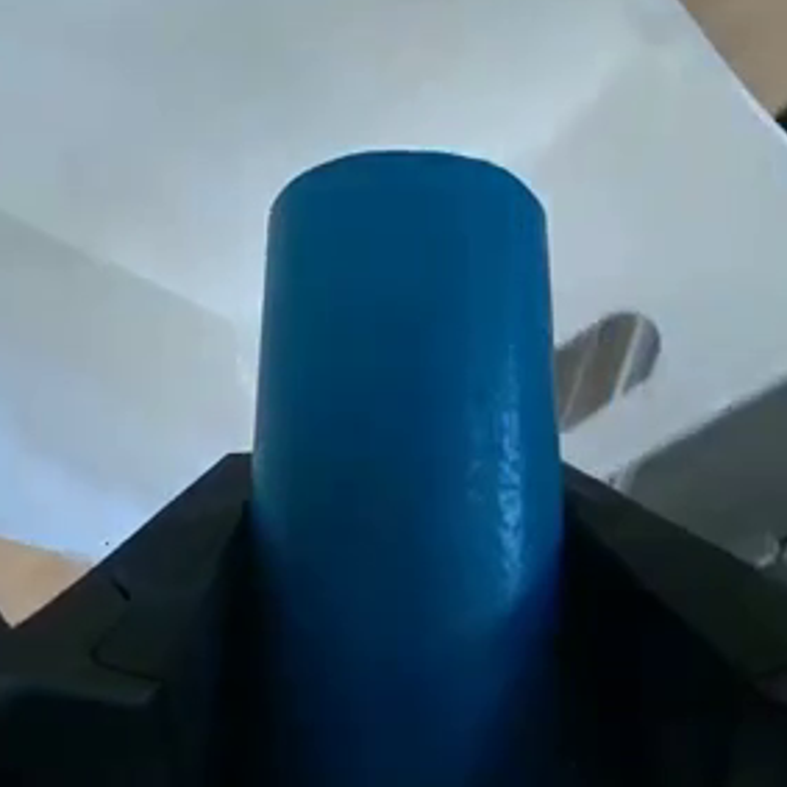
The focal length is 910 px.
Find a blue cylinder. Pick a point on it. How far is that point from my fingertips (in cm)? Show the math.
Where the fingertips would meet: pixel (377, 500), depth ≈ 11.0 cm
Blue cylinder: pixel (407, 513), depth ≈ 7.5 cm
Ahead = object depth - fingertip depth = 7.5 - 11.0 = -3.5 cm
Right of the fingertips ≈ -0.1 cm
Down from the fingertips ≈ -0.5 cm
Total distance = √(ahead² + right² + down²) = √((-3.5)² + (-0.1)² + (-0.5)²) = 3.5 cm
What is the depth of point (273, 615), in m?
0.078
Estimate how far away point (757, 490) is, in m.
2.020
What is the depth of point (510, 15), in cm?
18.9
